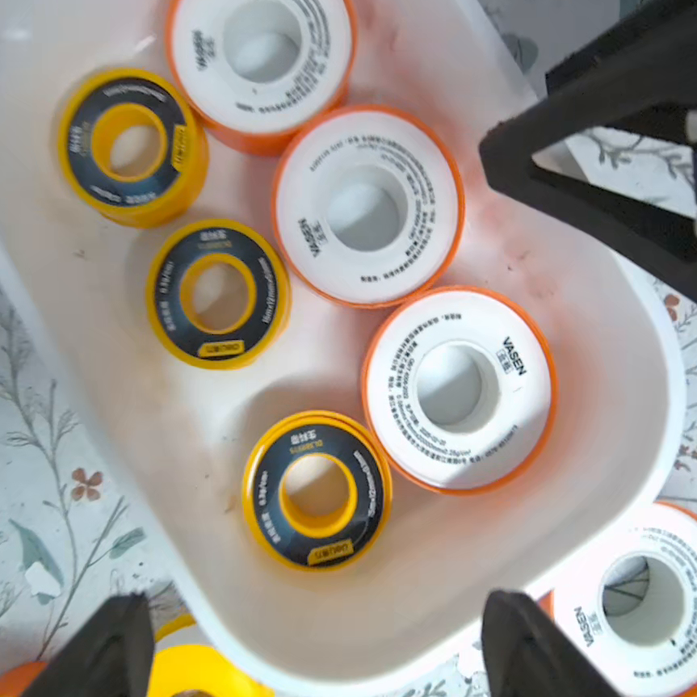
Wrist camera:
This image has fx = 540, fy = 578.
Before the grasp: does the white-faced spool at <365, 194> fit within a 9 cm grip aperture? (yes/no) Yes
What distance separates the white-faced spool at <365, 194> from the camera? Around 21.1 cm
